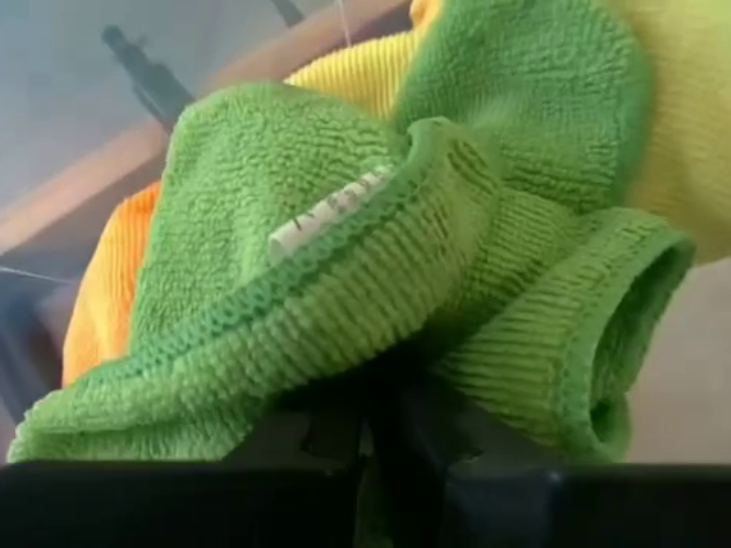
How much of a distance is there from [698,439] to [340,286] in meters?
0.208

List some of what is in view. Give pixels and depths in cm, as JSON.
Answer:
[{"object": "lime green towel", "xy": [411, 261], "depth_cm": 7.8}]

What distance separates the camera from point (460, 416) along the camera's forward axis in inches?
2.78

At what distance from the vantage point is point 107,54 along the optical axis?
8.70 inches

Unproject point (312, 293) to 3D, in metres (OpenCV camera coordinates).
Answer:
(-0.008, 0.003, 0.073)

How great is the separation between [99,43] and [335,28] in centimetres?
11.2

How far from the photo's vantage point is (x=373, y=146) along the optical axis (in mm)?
88

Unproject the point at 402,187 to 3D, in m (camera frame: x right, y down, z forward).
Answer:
(0.006, -0.013, 0.077)

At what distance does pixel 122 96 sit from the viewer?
0.219m

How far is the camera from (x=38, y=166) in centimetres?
21.7

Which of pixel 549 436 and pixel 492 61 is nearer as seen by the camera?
pixel 549 436

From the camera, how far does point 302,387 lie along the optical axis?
0.077 metres

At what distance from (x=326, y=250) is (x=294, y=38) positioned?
0.178m

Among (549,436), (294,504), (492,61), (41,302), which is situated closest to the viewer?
(294,504)

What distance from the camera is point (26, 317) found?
20.2 centimetres

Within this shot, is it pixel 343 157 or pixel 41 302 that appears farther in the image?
pixel 41 302

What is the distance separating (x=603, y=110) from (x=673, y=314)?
0.142 metres

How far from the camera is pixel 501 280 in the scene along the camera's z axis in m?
0.092
